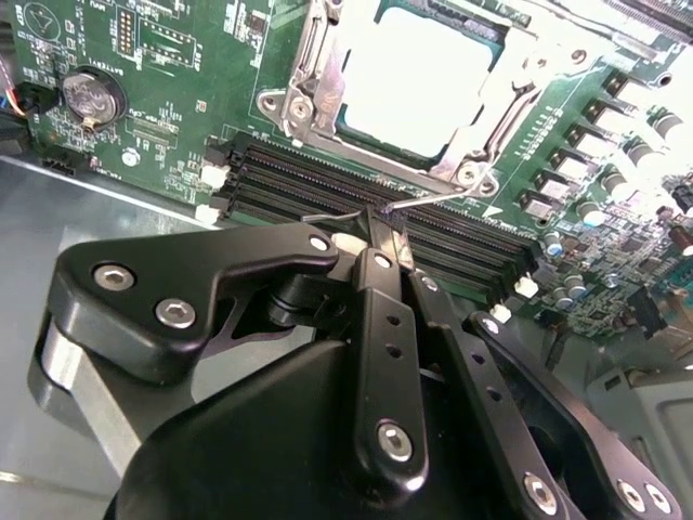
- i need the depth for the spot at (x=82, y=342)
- 7.0 centimetres, roughly.
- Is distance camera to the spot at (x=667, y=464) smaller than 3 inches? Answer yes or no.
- No
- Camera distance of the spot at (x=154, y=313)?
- Close to 7.0 centimetres.
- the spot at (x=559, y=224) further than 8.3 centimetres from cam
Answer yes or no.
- Yes
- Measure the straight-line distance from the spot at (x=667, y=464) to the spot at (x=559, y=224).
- I'd say 10.1 centimetres.
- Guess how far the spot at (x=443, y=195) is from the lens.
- Looks like 17.3 centimetres.
